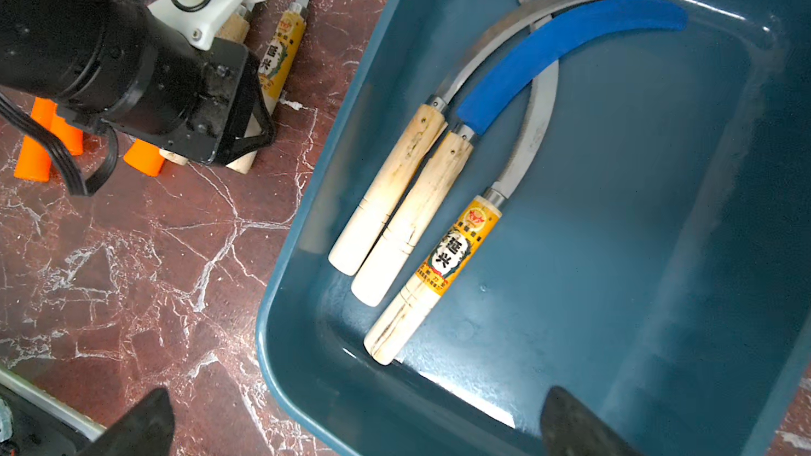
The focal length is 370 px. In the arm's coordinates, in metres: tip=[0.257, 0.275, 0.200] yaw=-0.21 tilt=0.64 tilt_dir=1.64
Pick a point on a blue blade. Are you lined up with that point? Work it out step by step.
Blue blade: pixel (617, 15)
Spot straight below the gripper: (403, 311)
Error right in the image ≈ 0.146 m
Error up in the image ≈ 0.187 m
Image right, in the arm's axes = (cos(yaw), sin(yaw)) = (cos(-0.21), sin(-0.21)) = (0.978, -0.208)
Image up, in the arm's axes = (-sin(yaw), cos(yaw)) = (0.208, 0.978)
Move = error right * image right + error up * image up = 0.146 * (0.978, -0.208) + 0.187 * (0.208, 0.978) = (0.182, 0.153) m
Target = tip + move = (0.257, 0.275) + (0.182, 0.153) = (0.439, 0.428) m
Length of the move = sqrt(0.182^2 + 0.153^2) = 0.238 m
Lined up (within 0.02 m)? 0.238 >= 0.02, so no
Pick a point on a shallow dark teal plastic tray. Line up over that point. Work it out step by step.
Shallow dark teal plastic tray: pixel (653, 284)
Spot straight below the gripper: (403, 311)
Error right in the image ≈ 0.162 m
Error up in the image ≈ 0.018 m
Image right, in the arm's axes = (cos(yaw), sin(yaw)) = (cos(-0.21), sin(-0.21)) = (0.978, -0.208)
Image up, in the arm's axes = (-sin(yaw), cos(yaw)) = (0.208, 0.978)
Move = error right * image right + error up * image up = 0.162 * (0.978, -0.208) + 0.018 * (0.208, 0.978) = (0.162, -0.016) m
Target = tip + move = (0.257, 0.275) + (0.162, -0.016) = (0.419, 0.259) m
Length of the move = sqrt(0.162^2 + (-0.016)^2) = 0.163 m
Lined up already (within 0.02 m)? 0.163 >= 0.02, so no
